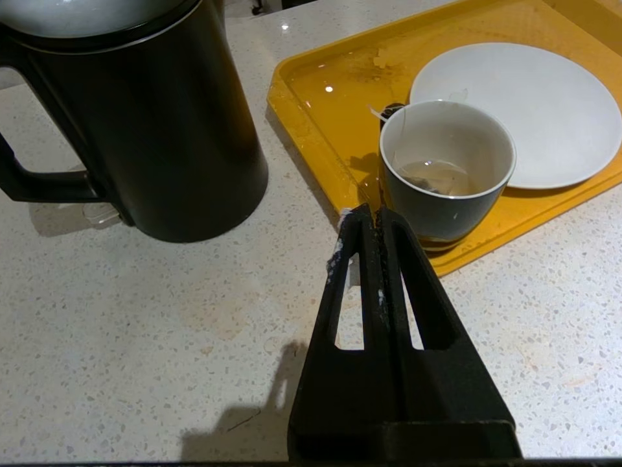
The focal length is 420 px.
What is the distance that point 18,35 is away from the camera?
0.749 feet

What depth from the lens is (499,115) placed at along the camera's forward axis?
41.6 centimetres

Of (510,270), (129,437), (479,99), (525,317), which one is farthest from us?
(479,99)

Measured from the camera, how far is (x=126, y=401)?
30.3cm

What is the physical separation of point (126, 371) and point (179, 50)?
0.23 meters

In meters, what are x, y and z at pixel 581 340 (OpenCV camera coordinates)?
(0.203, 0.080, 0.302)

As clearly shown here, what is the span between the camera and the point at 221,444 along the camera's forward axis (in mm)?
283

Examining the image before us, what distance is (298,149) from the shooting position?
385mm

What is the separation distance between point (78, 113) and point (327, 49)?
30.1 centimetres

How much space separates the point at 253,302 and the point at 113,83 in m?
0.18

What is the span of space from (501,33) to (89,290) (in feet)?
1.72

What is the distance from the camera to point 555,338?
30.4 cm

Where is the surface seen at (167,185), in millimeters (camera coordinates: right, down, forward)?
(-105, -35, 315)

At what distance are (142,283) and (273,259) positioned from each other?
109 millimetres

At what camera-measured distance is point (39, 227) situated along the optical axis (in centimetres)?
39.0

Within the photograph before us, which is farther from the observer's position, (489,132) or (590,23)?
(590,23)

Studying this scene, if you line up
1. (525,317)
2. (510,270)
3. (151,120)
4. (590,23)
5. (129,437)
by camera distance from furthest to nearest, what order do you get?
(590,23), (510,270), (525,317), (129,437), (151,120)

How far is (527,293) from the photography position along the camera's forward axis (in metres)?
0.32

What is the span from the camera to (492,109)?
421 millimetres

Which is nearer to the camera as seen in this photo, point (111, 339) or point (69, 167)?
point (111, 339)

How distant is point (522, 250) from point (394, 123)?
157 millimetres

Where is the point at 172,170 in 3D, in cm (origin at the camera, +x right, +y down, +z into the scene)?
(-9.8, -4.5, 30.5)
